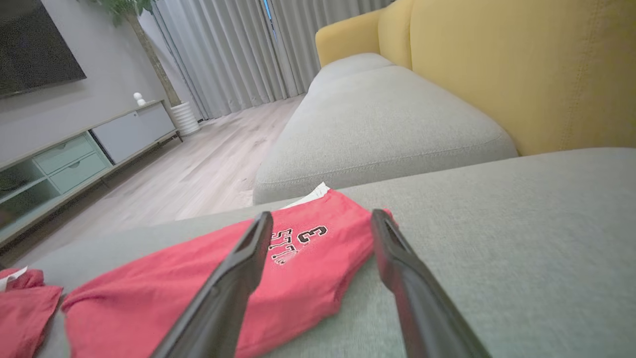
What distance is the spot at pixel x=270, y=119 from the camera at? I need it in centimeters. 256.9 centimeters
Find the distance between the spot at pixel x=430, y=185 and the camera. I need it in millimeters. 312 millimeters
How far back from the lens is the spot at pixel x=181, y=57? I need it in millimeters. 3267 millimeters
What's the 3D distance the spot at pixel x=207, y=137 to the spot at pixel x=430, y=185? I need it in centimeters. 277.3 centimeters
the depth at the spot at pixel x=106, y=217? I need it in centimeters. 152.5 centimeters
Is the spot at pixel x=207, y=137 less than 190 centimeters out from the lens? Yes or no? No
